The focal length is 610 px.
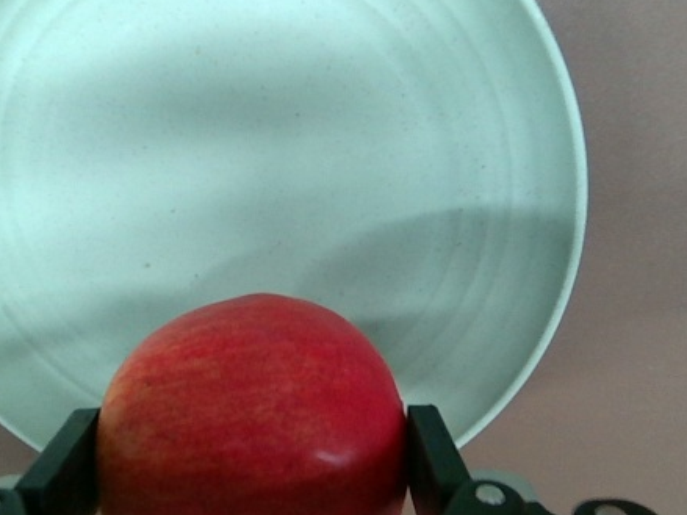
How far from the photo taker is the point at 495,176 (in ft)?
0.63

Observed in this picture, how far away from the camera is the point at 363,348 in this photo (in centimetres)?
15.3

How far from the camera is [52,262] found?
213 millimetres

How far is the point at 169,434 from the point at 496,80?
0.13 m

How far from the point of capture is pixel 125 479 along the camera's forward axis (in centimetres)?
12.7

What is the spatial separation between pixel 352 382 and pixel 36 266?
138 millimetres

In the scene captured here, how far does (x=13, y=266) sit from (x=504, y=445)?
0.20 m

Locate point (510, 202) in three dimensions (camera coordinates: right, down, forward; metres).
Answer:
(0.052, -0.017, 0.192)

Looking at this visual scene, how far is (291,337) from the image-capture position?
0.460 feet

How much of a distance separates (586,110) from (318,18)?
0.09 m

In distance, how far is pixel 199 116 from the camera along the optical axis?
0.19 metres

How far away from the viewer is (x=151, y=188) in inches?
8.00

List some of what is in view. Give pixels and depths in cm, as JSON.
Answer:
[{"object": "green plate", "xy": [218, 79], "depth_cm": 19.0}, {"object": "apple", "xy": [251, 445], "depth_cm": 12.4}]

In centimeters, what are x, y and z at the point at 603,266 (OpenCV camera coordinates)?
(8.7, 0.3, 21.1)

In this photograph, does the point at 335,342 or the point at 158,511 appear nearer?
the point at 158,511

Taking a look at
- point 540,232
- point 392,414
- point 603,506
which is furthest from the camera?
point 540,232

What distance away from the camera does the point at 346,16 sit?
179 mm

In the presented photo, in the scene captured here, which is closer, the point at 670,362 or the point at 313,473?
the point at 313,473
